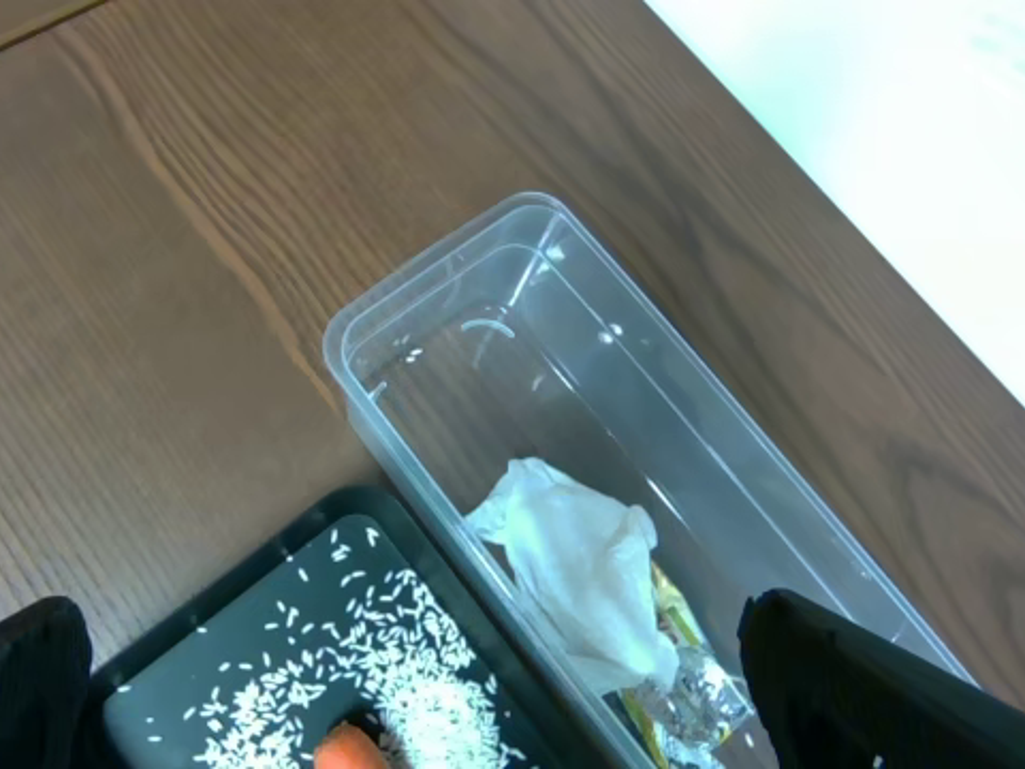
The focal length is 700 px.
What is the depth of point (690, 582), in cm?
37.7
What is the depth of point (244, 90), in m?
0.432
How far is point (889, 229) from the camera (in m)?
0.435
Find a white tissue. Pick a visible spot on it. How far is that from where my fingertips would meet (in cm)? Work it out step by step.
Where the fingertips would meet: at (408, 630), depth ≈ 9.5 cm
White tissue: at (575, 537), depth ≈ 35.8 cm
Ahead = object depth − fingertip depth = 35.8 − 9.5 = 26.3 cm
Right of the fingertips ≈ 8.4 cm
Down from the fingertips ≈ 4.5 cm
Total distance = √(ahead² + right² + down²) = √(26.3² + 8.4² + 4.5²) = 28.0 cm
